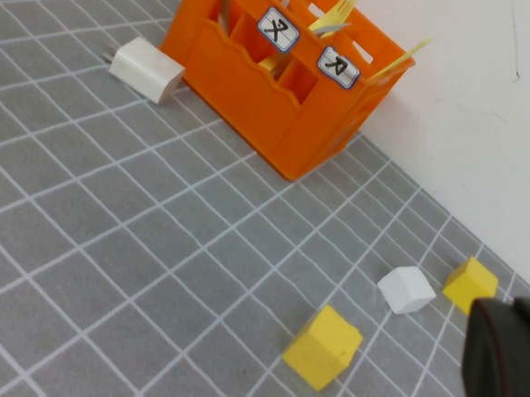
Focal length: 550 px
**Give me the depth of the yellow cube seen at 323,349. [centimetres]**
35.9 centimetres

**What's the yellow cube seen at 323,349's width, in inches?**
1.9 inches

